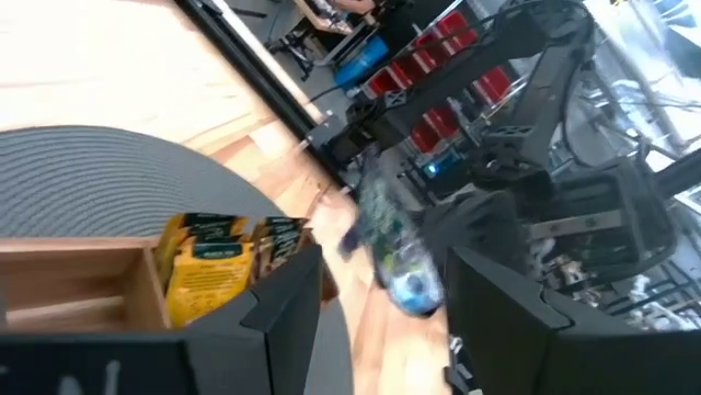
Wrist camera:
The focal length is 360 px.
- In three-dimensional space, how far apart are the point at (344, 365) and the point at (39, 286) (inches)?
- 10.8 inches
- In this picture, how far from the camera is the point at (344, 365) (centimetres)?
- 37.7 centimetres
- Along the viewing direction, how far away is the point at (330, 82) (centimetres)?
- 368.1 centimetres
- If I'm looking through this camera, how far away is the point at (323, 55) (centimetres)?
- 356.3 centimetres
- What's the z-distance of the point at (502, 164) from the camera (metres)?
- 0.330 metres
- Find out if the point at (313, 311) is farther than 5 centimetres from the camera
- yes
